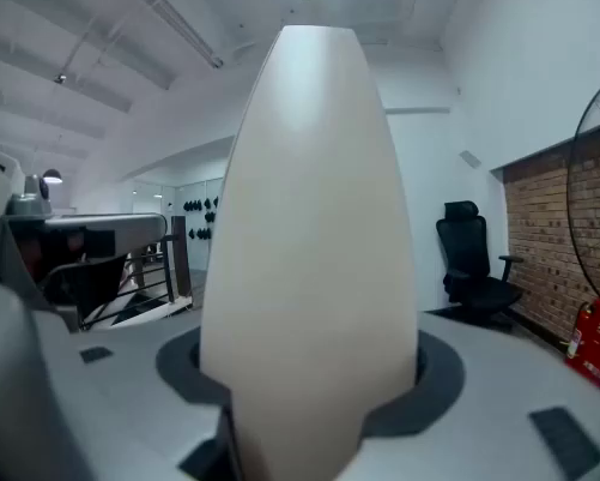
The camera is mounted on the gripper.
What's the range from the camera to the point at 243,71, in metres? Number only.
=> 1.726
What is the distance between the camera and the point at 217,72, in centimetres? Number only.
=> 182.1
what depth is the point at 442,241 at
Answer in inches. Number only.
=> 54.0
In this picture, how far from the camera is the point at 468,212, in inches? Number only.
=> 50.8
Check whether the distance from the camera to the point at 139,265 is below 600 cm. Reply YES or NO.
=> YES
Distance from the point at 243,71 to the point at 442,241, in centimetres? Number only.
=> 306.6
